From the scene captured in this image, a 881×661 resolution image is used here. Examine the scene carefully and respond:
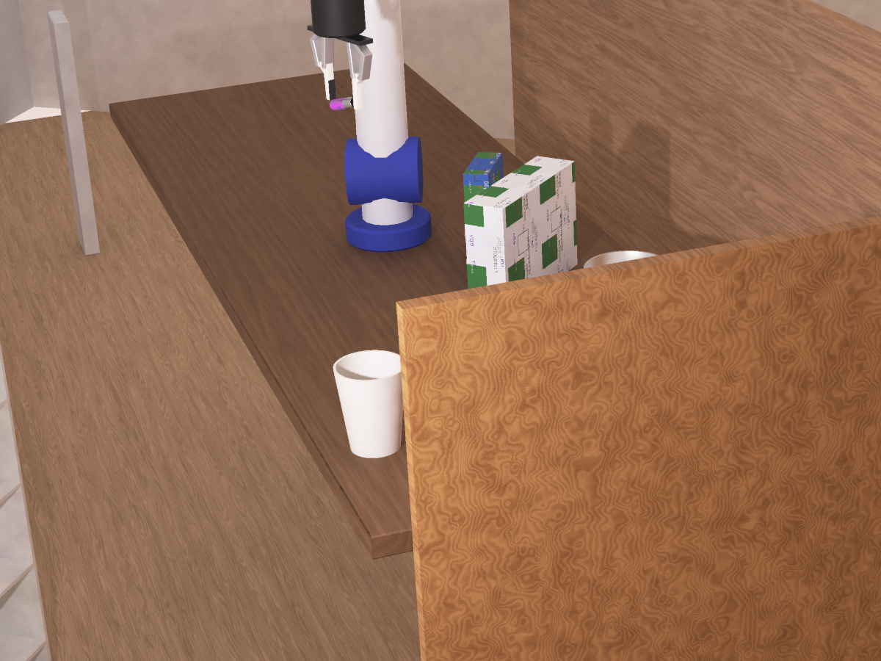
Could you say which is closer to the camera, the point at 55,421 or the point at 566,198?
the point at 566,198

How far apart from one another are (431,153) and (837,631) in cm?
147.5

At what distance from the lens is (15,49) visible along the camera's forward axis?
674.5 cm

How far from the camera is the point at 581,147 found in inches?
145.25

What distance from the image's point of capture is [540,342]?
186.6 cm

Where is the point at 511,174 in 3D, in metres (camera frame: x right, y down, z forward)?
(0.101, -0.222, 2.760)

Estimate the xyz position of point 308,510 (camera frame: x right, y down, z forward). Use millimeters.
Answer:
(-278, 378, 4082)

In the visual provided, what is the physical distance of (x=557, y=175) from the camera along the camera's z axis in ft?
9.055

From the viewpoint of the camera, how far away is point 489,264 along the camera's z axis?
2681mm

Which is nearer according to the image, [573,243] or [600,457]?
[600,457]

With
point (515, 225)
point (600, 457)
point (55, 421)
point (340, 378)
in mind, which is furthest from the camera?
point (55, 421)

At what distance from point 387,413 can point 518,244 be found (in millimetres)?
473

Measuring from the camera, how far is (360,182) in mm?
2921

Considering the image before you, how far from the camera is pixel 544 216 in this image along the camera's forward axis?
274.5 cm

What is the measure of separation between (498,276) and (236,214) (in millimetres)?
628

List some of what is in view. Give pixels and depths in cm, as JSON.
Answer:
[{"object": "box", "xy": [523, 225], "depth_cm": 269.4}, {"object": "battery", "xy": [341, 103], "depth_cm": 247.1}]

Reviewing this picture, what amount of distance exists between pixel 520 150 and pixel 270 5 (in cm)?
255.6

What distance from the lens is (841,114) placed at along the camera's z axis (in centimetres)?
268.7
